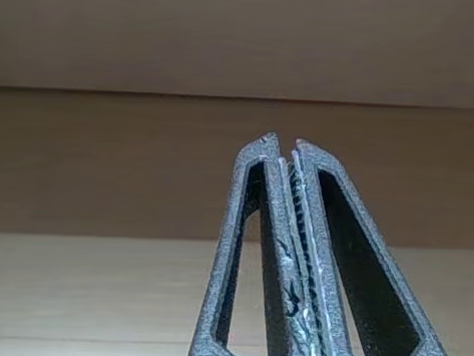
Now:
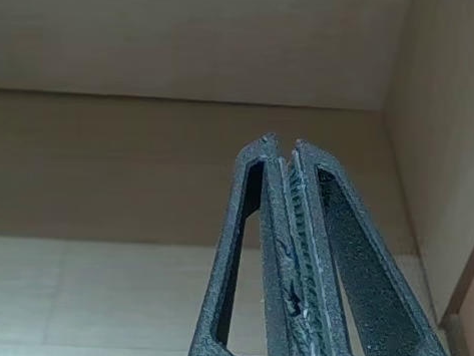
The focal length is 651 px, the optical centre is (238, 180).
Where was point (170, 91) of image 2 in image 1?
[288, 93]
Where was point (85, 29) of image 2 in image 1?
[210, 32]
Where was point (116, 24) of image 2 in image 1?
[242, 27]
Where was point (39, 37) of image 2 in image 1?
[163, 40]
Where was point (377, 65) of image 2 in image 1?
out of view
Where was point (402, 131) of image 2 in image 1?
out of view
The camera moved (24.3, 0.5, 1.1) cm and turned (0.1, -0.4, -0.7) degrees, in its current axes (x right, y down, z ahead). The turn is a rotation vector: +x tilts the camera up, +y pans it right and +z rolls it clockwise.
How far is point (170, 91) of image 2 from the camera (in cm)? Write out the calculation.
Match in image 1: (288, 93)
Lens distortion: small
Without the rotation = (288, 93) rotated by (-0.1, 0.4, 0.7) degrees = (294, 95)
Shift in x = 294 - 170 = 124 px
Pixels from centre = 294 - 238 = 56 px
Depth = (focal length * move right - pixels from centre * move ahead) / shift = (651 * 24.3 - 56 * 1.1) / 124 = (15819.3 - 61.6) / 124 = 15757.7 / 124 = 127.1 cm
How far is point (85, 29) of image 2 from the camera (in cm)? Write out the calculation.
Match in image 1: (210, 32)
Lens distortion: small
Without the rotation = (210, 32) rotated by (-0.1, 0.4, 0.7) degrees = (216, 33)
Shift in x = 216 - 85 = 131 px
Pixels from centre = 216 - 238 = -22 px
Depth = (focal length * move right - pixels from centre * move ahead) / shift = (651 * 24.3 - (-22) * 1.1) / 131 = (15819.3 - (-24.2)) / 131 = 15843.5 / 131 = 120.9 cm
